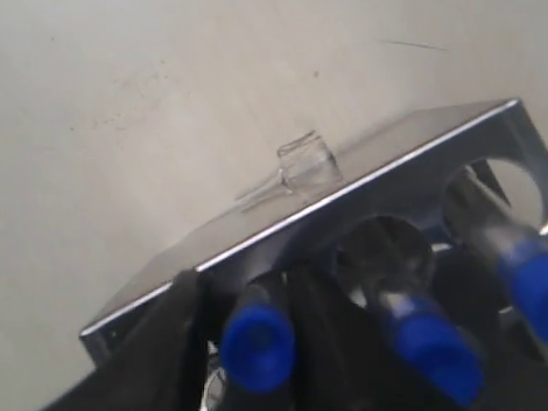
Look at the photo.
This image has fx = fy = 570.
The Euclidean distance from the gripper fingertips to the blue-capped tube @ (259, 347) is 23 mm.
